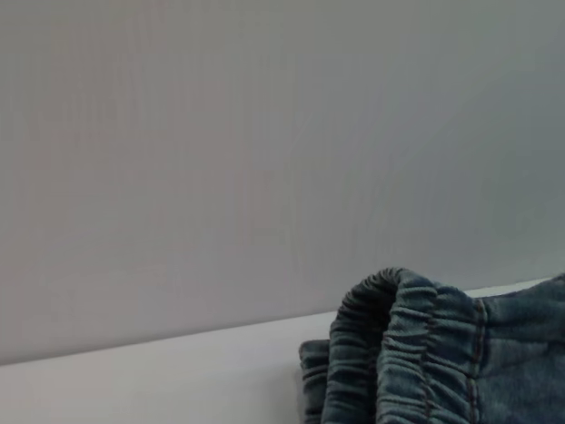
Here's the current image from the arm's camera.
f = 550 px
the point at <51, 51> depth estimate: 25 centimeters
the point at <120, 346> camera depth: 32 centimeters
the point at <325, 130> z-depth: 29 centimeters
